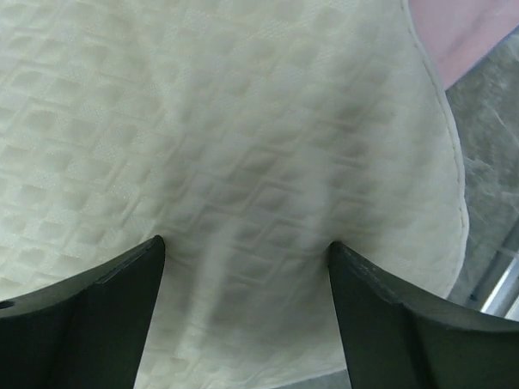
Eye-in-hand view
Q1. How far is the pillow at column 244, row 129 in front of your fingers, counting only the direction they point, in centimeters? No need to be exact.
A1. around 4 cm

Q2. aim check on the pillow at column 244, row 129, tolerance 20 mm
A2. no

